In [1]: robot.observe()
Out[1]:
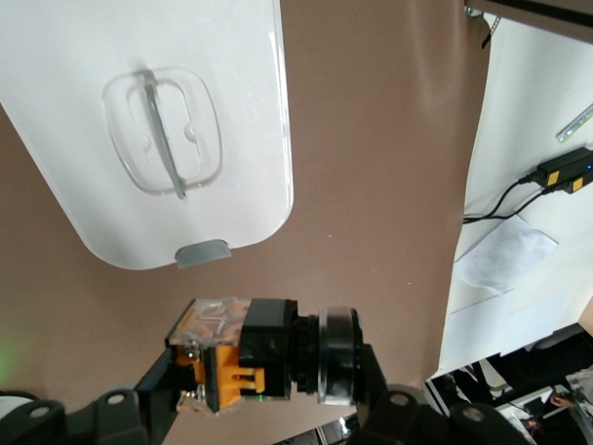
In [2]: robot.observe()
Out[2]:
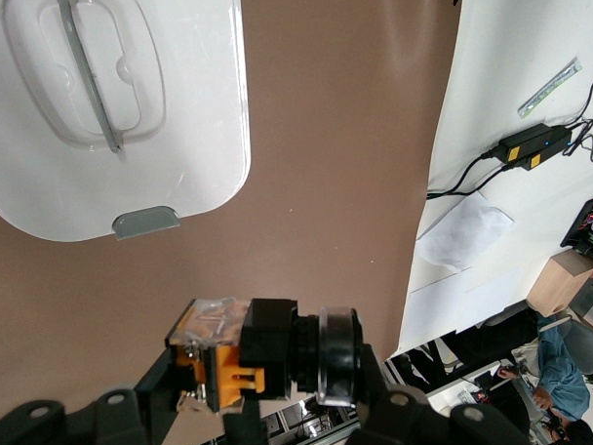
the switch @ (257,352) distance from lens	124 millimeters
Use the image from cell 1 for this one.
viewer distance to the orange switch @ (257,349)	124 millimeters
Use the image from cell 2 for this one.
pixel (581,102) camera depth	785 millimeters
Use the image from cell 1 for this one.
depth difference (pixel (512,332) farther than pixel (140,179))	888 millimeters
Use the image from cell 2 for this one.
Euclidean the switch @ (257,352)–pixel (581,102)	940 millimeters
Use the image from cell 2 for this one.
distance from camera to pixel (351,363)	127 millimeters
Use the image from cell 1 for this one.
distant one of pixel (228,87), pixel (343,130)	Pixel (343,130)
